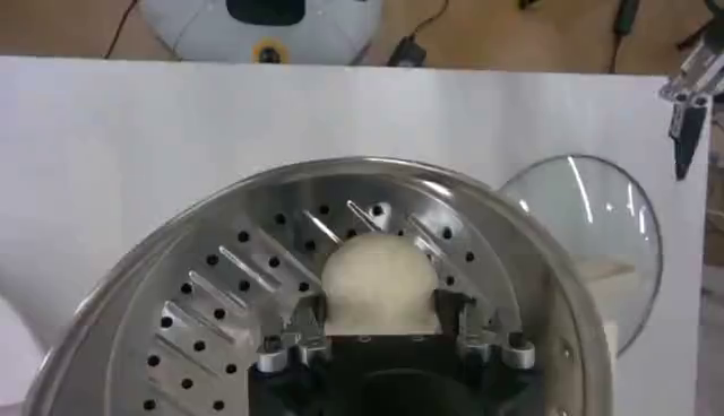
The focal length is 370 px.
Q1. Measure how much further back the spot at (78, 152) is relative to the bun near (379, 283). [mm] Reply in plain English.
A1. Roughly 130 mm farther from the camera.

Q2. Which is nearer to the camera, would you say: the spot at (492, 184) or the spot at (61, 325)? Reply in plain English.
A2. I'd say the spot at (61, 325).

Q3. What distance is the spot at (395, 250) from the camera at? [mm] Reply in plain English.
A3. I'd say 206 mm.

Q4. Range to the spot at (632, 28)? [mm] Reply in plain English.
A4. It's 1437 mm away.

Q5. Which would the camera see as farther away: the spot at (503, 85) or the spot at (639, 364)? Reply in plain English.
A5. Probably the spot at (639, 364).

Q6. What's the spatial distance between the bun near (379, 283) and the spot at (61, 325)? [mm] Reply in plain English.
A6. approx 324 mm

